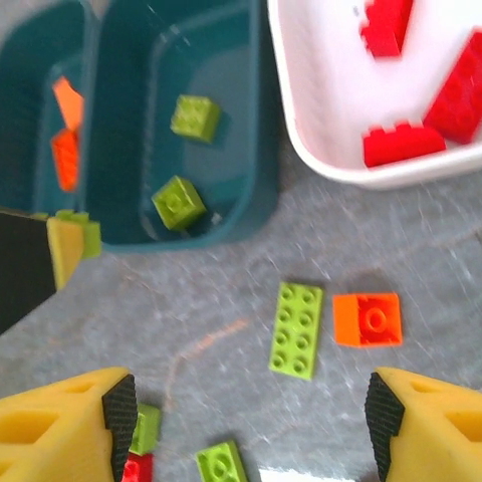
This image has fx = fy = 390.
Prompt: Looking at this photo's reflection in a mirror, which side of the picture is the square orange brick at 368,319 on, left or right? Answer in JSON.
Response: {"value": "left"}

Prompt: Suppose a half-photo thumbnail must exclude the square orange brick at 368,319. Which half, left or right, should it show? Answer in JSON.
Response: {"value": "left"}

